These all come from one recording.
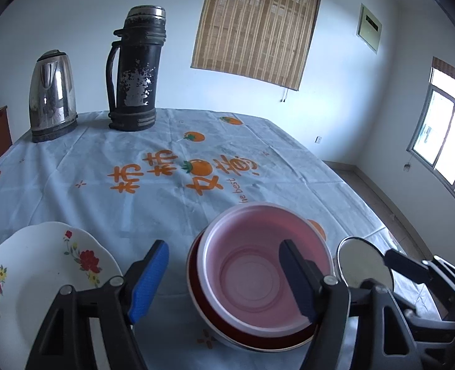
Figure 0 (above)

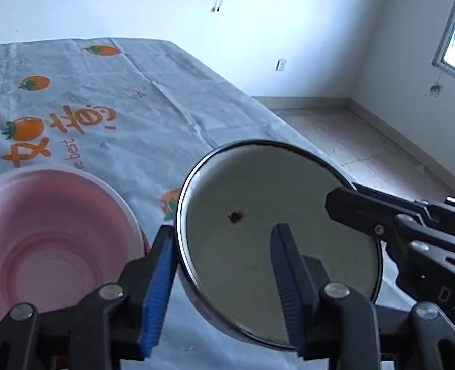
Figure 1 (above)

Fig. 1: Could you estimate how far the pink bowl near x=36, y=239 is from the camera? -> 18.3 cm
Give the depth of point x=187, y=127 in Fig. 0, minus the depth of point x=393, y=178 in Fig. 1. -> -176.9 cm
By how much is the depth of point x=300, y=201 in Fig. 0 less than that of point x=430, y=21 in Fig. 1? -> 195.4 cm
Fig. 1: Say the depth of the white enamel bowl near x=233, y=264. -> 14.9 cm
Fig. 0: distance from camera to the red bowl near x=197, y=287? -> 11.1 cm
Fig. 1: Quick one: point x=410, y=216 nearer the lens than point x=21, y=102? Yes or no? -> Yes
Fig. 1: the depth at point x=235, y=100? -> 51.7 cm
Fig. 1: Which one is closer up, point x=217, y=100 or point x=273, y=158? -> Point x=273, y=158
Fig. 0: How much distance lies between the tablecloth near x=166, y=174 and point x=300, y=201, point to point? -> 24.2 cm
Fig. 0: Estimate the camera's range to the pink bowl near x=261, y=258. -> 18.7 cm
